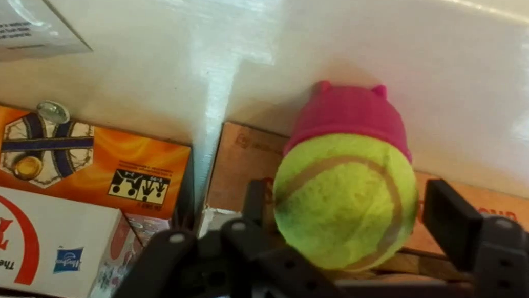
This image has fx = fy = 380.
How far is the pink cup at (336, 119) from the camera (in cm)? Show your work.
Physical size ≈ 5.0 cm
Edges: (297, 117), (403, 124)
Apparent size = √((403 − 297)² + (124 − 117)²) = 106 px
Distance = focal length × physical size / apparent size = 380 × 5.0 / 106 = 17.9 cm
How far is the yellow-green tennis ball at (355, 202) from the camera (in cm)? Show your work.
Physical size ≈ 6.1 cm
Edges: (274, 197), (416, 207)
Apparent size = √((416 − 274)² + (207 − 197)²) = 142 px
Distance = focal length × physical size / apparent size = 380 × 6.1 / 142 = 16.3 cm
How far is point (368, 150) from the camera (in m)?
0.156
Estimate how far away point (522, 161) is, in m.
0.220
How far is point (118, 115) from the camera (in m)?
0.233
